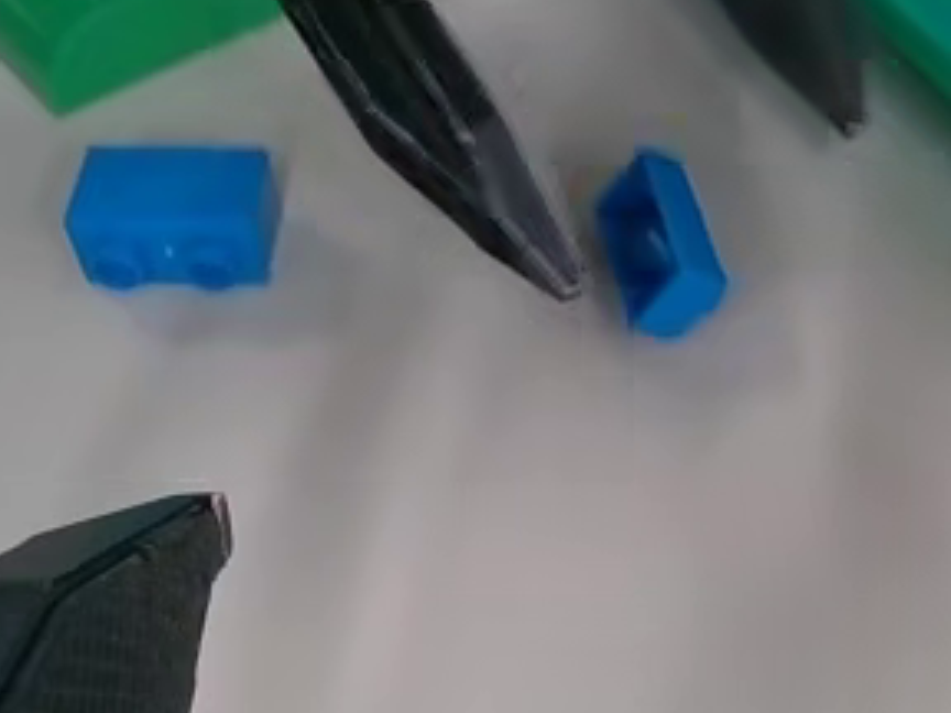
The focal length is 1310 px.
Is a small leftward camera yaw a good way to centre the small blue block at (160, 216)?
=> yes
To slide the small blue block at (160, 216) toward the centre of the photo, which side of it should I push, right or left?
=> left
